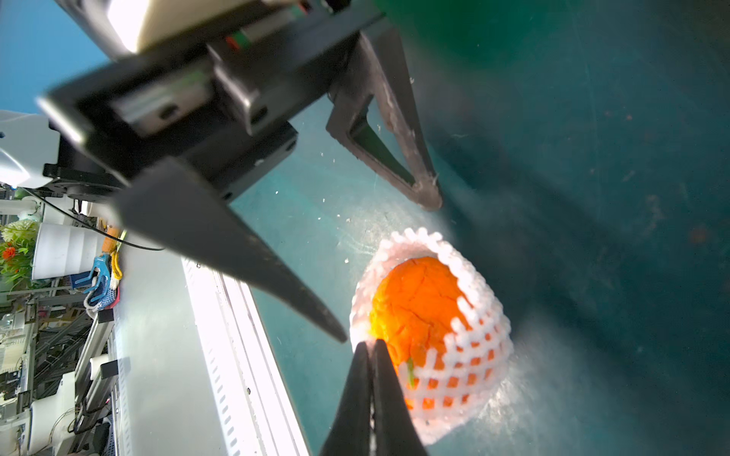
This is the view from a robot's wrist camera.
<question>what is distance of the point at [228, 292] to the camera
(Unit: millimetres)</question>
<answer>322 millimetres.</answer>
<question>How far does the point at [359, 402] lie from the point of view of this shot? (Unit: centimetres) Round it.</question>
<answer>7 centimetres.</answer>
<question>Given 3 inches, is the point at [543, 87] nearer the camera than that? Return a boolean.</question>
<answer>False</answer>
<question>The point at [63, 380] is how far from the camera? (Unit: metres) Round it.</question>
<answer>0.69 metres.</answer>
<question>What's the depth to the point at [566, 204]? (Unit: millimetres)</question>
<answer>134 millimetres.</answer>
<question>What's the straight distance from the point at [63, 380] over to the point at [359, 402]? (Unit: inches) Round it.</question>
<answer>43 inches.</answer>
